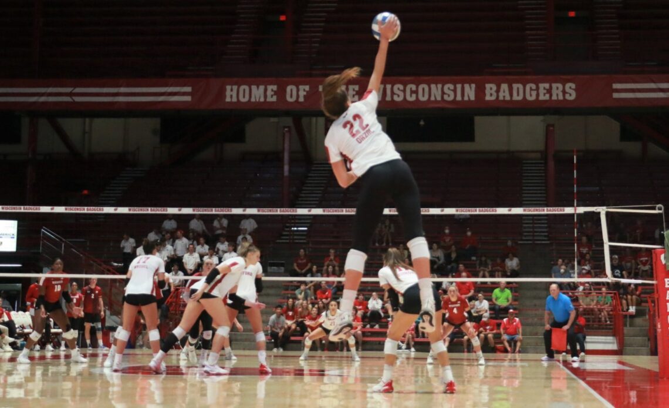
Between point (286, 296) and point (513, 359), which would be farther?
point (286, 296)

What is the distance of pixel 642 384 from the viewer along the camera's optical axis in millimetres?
9406

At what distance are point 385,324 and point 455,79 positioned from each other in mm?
6975

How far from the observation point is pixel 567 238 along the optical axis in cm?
2214

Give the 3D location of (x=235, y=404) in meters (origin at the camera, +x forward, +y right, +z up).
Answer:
(6.41, -0.81, -1.63)

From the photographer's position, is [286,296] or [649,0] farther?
[649,0]

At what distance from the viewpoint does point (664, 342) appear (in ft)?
34.6

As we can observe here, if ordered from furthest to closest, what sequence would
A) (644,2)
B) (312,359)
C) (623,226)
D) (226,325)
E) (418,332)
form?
(644,2) → (623,226) → (418,332) → (312,359) → (226,325)

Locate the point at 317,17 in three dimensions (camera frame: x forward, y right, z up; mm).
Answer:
(26625, -586, 6309)

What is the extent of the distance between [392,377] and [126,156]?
21903 mm

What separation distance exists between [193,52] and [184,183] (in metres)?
4.38

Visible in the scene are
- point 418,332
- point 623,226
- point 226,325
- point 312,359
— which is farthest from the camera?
point 623,226

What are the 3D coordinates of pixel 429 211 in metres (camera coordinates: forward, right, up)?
(14.63, 1.76, -0.15)

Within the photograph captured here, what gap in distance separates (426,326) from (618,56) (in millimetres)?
19549

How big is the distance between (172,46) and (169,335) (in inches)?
717

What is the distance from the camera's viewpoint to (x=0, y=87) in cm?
2214

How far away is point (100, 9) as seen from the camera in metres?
27.1

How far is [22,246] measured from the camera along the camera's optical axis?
72.6 ft

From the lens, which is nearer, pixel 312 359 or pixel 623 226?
pixel 312 359

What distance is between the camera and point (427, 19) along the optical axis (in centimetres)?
2644

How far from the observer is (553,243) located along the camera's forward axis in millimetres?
21828

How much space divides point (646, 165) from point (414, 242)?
74.6 feet

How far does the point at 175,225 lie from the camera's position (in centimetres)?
2364
